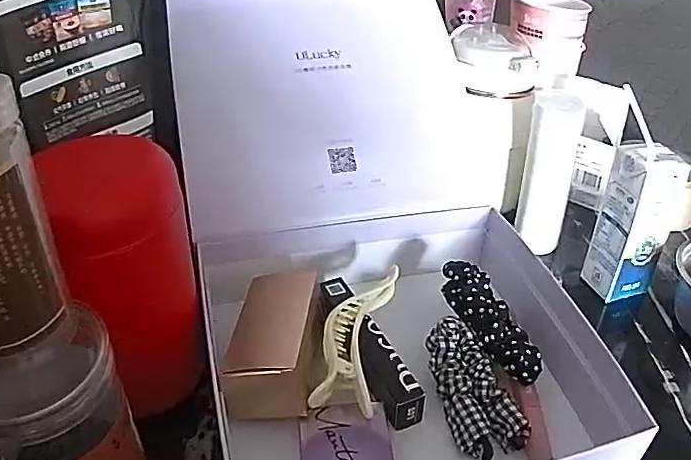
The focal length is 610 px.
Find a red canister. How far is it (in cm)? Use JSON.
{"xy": [112, 192], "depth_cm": 29.4}
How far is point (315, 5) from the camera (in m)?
0.451
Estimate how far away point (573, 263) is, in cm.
47.3
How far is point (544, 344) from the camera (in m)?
0.382
